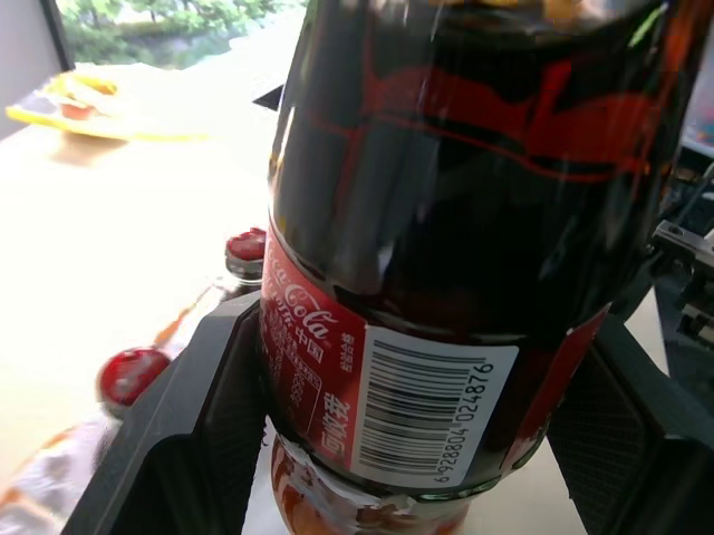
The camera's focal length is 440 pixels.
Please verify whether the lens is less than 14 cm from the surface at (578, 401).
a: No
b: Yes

b

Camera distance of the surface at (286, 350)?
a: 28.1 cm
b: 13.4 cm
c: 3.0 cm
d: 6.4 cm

d

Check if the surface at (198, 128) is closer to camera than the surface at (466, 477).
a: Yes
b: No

b

